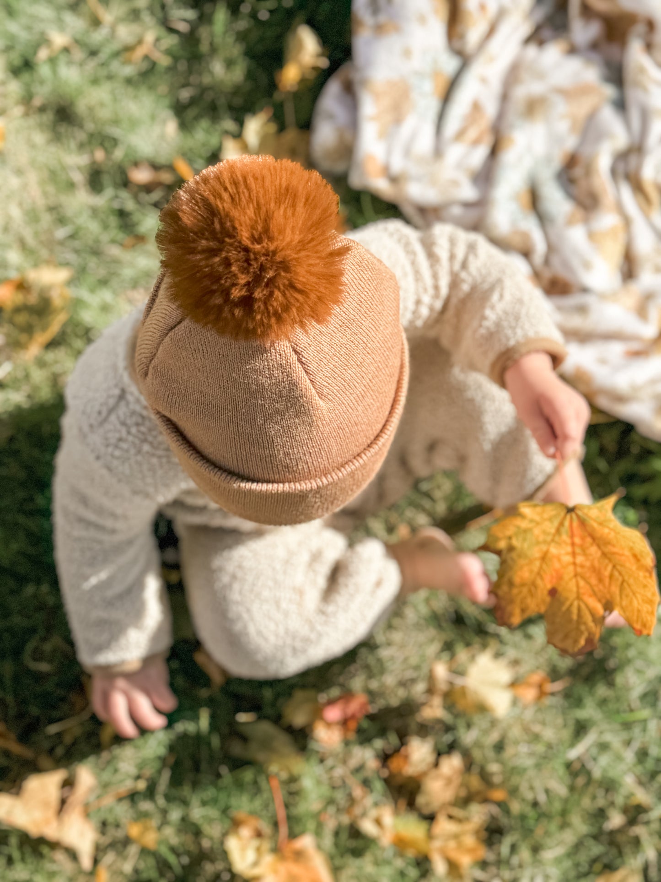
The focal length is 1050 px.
Of the orange pom pom @ (253, 248) and the fleece sleeve @ (106, 559), which lies nearer to the camera?
1. the orange pom pom
2. the fleece sleeve
=> 1
Distance of the knit hat cuff @ (297, 491) from camera < 1300mm?
1. Yes
2. No
=> 1
So how far away from us is the cream sherpa jacket @ (156, 481) in this picture?
1. 1120mm
2. 519mm
3. 762mm
4. 1645mm
=> 3
What's the camera's distance to the spot at pixel (527, 332)?
1. 788mm
2. 386mm
=> 1
What's the distance to the spot at pixel (11, 220) from the camera position?
1. 1946mm
2. 1070mm
3. 3539mm
=> 2
Tell me the distance from the viewpoint to the spot at pixel (576, 679).
1. 1069mm
2. 614mm
=> 1
Give the depth of the spot at pixel (53, 84) relative to the camera.
1. 506mm
2. 2325mm
3. 1085mm
=> 3
